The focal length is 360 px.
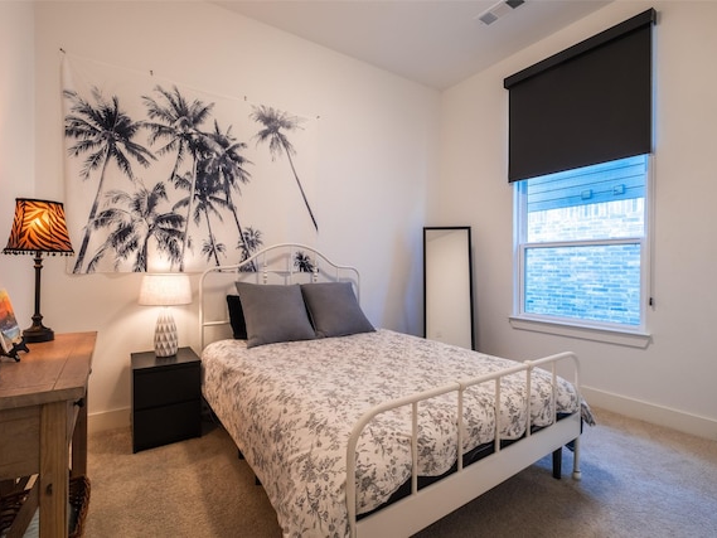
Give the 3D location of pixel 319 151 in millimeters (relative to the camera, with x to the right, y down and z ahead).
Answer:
(-359, -1065, 3295)

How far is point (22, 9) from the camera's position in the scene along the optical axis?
196cm

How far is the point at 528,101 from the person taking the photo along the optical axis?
3334 mm

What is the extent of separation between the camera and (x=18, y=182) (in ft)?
6.07

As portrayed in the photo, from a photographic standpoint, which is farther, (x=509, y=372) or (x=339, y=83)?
(x=339, y=83)

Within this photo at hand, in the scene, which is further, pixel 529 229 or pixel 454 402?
pixel 529 229

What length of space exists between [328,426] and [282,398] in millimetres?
334

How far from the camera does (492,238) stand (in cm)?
368

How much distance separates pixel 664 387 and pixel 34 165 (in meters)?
4.37

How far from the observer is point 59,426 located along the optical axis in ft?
2.79

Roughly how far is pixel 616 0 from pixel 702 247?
1.91 metres

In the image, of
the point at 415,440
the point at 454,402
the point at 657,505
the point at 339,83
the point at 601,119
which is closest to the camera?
the point at 415,440

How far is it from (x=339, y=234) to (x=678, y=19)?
2847mm

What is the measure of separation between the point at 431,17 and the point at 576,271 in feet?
7.86

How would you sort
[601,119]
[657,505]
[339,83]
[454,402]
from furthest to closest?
[339,83], [601,119], [657,505], [454,402]

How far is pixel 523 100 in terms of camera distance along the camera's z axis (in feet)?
11.1

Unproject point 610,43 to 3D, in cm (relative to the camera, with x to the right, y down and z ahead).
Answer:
(189, -170, 280)

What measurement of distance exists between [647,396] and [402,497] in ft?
7.99

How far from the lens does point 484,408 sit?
1.47 m

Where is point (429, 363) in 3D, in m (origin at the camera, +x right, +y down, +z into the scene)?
(0.39, 0.52, 2.03)

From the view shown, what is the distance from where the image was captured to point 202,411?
2.49 metres

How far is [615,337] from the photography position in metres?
2.84
